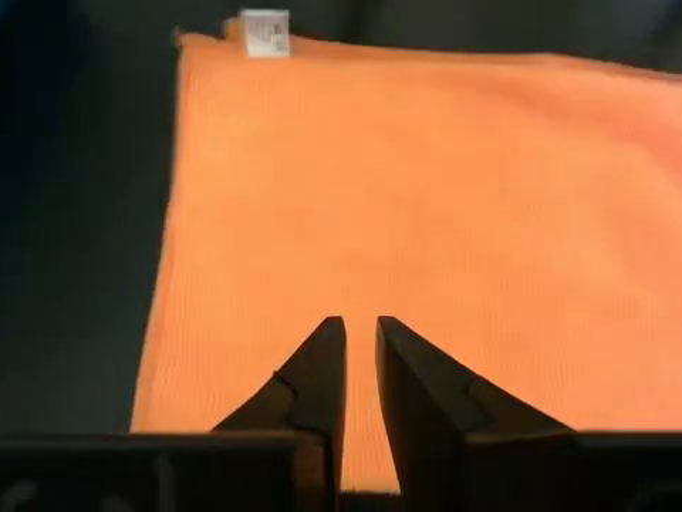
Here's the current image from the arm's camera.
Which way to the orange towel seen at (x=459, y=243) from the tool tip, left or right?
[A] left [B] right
B
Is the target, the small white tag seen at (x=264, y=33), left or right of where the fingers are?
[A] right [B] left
B
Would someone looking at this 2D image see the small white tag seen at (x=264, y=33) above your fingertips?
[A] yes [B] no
A
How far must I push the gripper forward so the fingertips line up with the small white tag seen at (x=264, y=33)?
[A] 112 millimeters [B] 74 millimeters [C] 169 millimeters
C
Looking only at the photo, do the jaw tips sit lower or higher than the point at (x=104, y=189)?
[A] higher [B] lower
B
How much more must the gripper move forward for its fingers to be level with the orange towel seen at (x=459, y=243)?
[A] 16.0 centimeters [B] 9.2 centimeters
B
